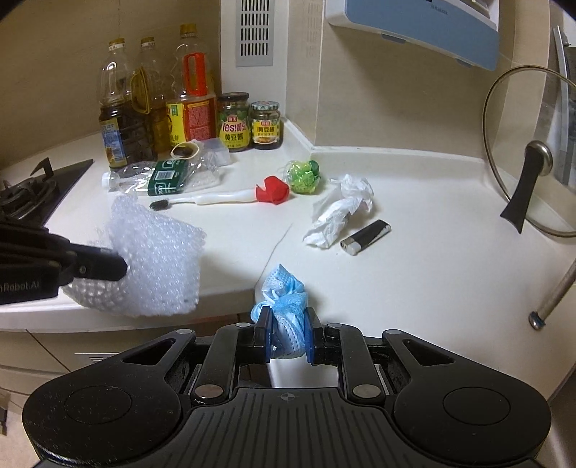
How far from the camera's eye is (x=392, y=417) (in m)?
0.05

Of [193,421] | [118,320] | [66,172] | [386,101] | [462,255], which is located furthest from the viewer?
[66,172]

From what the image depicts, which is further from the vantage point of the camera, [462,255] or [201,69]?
[201,69]

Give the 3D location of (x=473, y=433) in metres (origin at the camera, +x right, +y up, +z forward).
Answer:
(0.039, -0.038, 0.036)

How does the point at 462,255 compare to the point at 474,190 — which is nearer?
the point at 462,255

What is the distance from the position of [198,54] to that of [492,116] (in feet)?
2.08

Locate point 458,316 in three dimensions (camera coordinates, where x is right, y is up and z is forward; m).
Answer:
(0.182, -0.071, 0.237)

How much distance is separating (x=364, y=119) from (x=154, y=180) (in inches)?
14.15

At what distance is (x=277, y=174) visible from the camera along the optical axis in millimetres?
461

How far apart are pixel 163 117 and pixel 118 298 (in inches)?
18.73

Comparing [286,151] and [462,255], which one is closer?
[462,255]

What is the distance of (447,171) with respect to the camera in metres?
0.48

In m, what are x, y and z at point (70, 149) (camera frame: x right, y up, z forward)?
(-0.644, 0.297, 0.572)

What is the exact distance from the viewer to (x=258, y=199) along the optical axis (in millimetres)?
379

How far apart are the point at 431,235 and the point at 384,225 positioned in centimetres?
7.7

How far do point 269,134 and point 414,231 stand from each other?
1.167 feet

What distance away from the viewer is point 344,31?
29.0 cm

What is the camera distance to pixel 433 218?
0.38 meters

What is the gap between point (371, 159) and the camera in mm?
431

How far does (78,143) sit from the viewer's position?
1.889 feet

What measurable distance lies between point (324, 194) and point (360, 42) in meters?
0.25

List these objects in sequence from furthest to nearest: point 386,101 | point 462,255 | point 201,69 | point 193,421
point 201,69 > point 386,101 > point 462,255 > point 193,421

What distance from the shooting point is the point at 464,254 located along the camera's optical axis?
31.3cm
